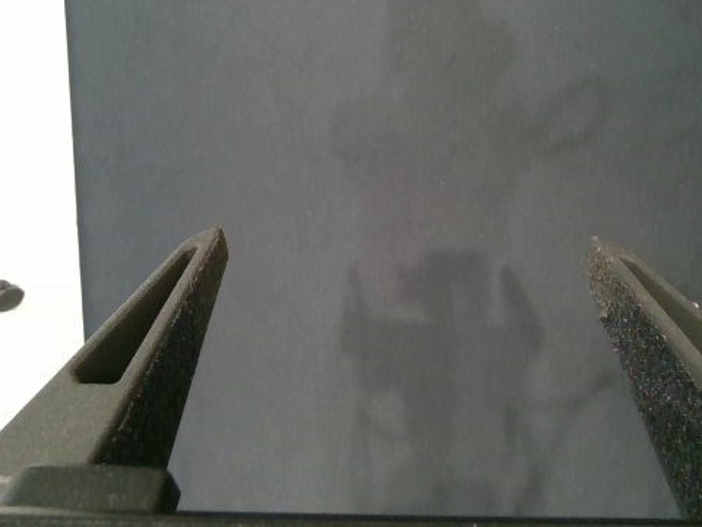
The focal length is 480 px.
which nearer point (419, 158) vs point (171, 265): Point (171, 265).
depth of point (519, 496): 0.32 m.
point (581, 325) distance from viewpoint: 0.30 m.
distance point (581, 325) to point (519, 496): 0.12 m.
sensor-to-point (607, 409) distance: 0.30 m.
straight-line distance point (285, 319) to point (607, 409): 0.22 m.
